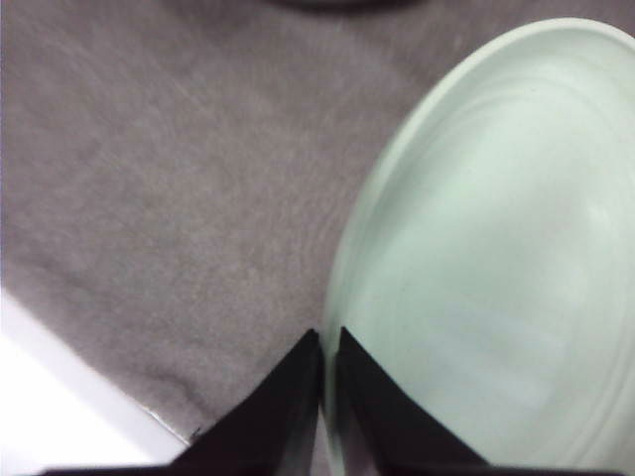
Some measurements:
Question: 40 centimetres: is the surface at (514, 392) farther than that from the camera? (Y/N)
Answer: N.

